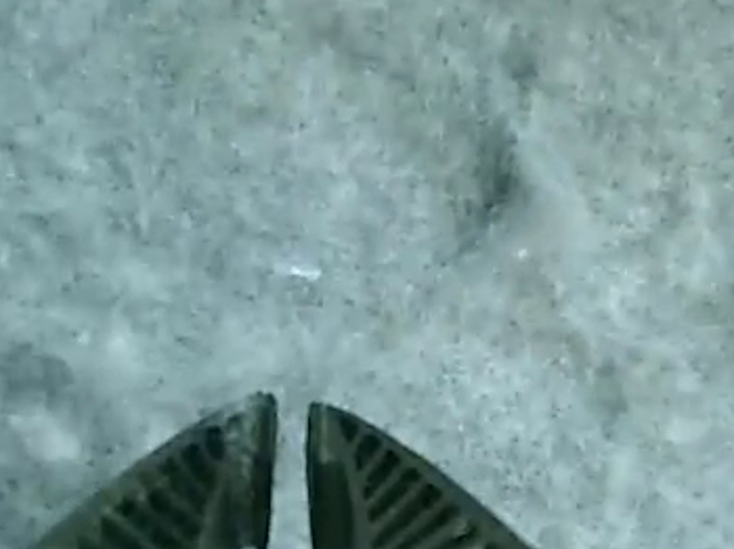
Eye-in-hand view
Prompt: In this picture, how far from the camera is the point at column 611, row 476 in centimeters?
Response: About 15.4 cm

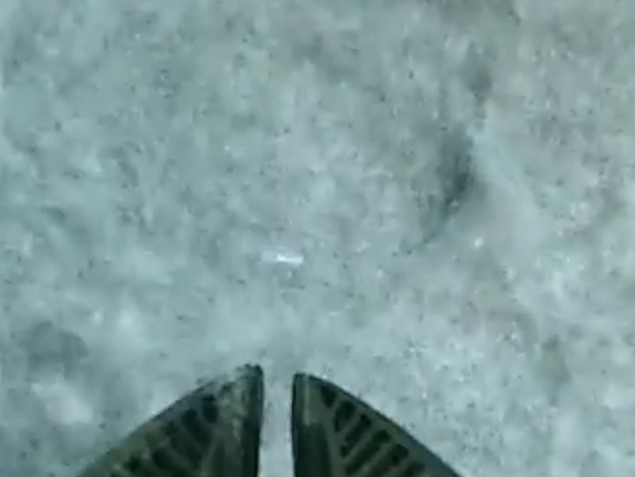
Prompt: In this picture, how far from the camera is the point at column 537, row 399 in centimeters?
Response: About 15.3 cm

